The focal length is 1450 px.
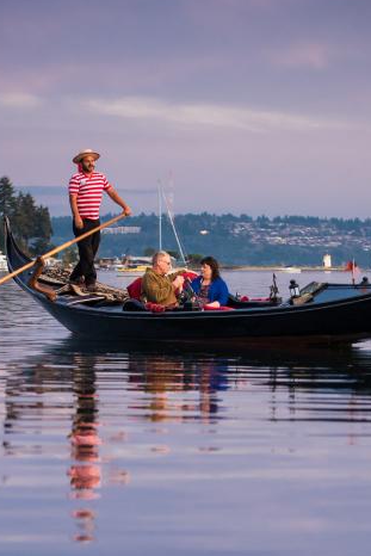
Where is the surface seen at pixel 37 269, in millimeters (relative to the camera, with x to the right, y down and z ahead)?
(-2380, -144, 23268)

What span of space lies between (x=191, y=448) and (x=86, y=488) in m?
1.99

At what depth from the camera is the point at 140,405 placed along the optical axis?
13.2m

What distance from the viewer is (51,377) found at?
656 inches

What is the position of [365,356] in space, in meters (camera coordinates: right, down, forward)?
(2.63, 1.14, 21.18)

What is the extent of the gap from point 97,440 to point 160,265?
9.92 metres

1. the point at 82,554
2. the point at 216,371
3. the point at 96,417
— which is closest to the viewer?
the point at 82,554

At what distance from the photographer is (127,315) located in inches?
824

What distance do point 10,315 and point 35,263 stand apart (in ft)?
45.2

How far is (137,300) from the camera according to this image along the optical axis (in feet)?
69.9

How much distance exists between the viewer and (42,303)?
24.7 m

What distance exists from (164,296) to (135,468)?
11.7 meters

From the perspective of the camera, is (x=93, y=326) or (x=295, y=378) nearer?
(x=295, y=378)

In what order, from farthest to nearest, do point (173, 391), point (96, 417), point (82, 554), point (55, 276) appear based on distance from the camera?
point (55, 276) > point (173, 391) > point (96, 417) > point (82, 554)

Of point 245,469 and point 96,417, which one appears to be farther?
point 96,417

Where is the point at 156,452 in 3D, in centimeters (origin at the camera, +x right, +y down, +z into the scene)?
(-20, 120, 993)

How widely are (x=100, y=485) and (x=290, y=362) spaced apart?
10.8 meters

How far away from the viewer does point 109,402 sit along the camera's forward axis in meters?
13.5

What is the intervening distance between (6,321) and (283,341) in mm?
13969

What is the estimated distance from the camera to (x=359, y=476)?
8.95m

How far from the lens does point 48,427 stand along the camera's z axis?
11.4 metres

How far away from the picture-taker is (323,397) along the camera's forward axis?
46.5 ft

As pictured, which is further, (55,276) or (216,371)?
(55,276)
